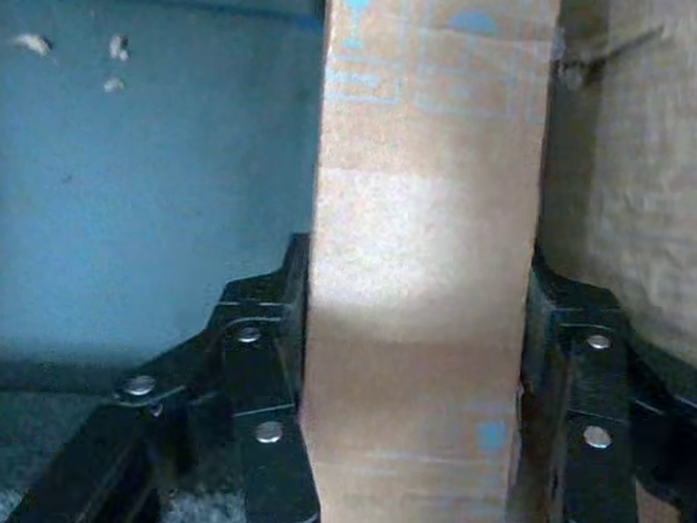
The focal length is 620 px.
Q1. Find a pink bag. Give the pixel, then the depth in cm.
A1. I don't see the pink bag anywhere in the frame.

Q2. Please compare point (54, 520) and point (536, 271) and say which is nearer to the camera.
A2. Point (54, 520) is in front.

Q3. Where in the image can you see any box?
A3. (428, 254)

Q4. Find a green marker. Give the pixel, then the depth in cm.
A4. No green marker in view, so I can't say.

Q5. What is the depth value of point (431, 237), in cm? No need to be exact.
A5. It's about 14cm away.

